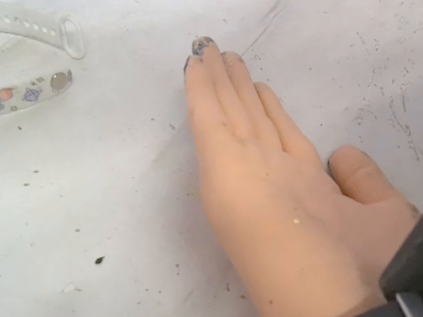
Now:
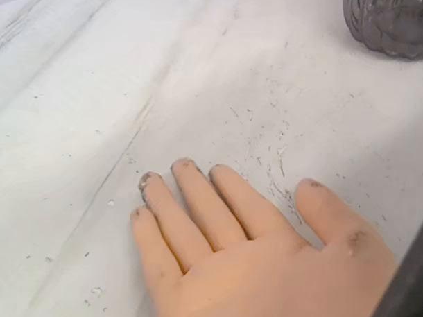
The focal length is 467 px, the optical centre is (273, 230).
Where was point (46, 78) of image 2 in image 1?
out of view
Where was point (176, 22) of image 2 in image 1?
out of view
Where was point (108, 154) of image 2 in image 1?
[234, 44]
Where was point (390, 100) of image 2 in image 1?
out of view
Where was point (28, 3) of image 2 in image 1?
out of view
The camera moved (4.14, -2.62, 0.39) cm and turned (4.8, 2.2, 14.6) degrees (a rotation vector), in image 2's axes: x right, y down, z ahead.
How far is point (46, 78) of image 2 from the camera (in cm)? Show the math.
Match in image 1: out of view, so can't triangulate
Depth ~ 32.6 cm
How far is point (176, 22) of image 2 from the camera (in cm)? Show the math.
Match in image 1: out of view, so can't triangulate
Depth ~ 38.3 cm
